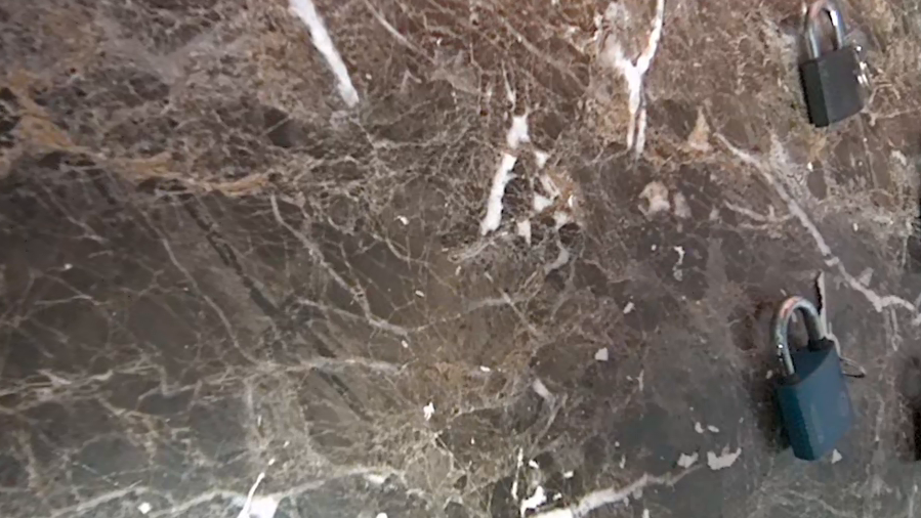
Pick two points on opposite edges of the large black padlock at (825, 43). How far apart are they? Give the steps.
Physical size: about 5.2 cm
Endpoints: (816, 0), (841, 119)
Apparent size = sqrt((841 - 816)^2 + (119 - 0)^2) = 122 px
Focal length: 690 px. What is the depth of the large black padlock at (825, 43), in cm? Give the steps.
Depth = focal length * physical size / apparent size = 690 * 5.2 / 122 = 29.4 cm
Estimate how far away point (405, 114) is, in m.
0.20
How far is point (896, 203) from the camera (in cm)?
35.8
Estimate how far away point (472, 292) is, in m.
0.21
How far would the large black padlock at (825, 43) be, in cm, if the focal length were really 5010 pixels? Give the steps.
Depth = focal length * physical size / apparent size = 5010 * 5.2 / 122 = 213.5 cm
